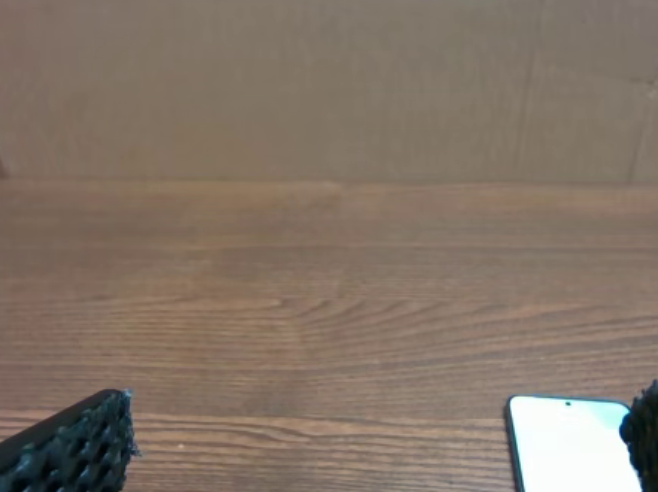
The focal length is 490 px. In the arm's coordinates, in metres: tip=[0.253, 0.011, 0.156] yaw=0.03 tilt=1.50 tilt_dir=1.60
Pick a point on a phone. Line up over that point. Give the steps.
Phone: pixel (576, 474)
Going straight down, the gripper lands: below the image
Offset right in the image ≈ 0.116 m
Offset up in the image ≈ 0.099 m
Image right, in the arm's axes = (cos(yaw), sin(yaw)) = (cos(0.03), sin(0.03)) = (1.000, 0.030)
Image up, in the arm's axes = (-sin(yaw), cos(yaw)) = (-0.030, 1.000)
Move = offset right × image right + offset up × image up = 0.116 × (1.000, 0.030) + 0.099 × (-0.030, 1.000) = (0.113, 0.102) m
Goal = tip + move = (0.253, 0.011) + (0.113, 0.102) = (0.366, 0.113) m
Length of the move = √(0.113² + 0.102²) = 0.152 m
Lined up before moving (within 0.02 m)? 0.152 ≥ 0.02, so no
